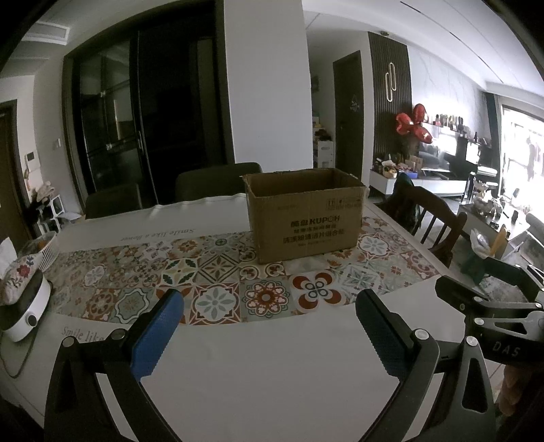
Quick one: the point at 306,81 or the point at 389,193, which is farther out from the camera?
The point at 389,193
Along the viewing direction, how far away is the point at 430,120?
Around 6.8 ft
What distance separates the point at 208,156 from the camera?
Around 5.2 ft
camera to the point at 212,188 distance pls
Around 2.7 ft
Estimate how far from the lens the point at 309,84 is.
Around 4.1 ft
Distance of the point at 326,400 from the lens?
Around 0.6 ft
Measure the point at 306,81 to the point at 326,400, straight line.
Around 5.5 ft
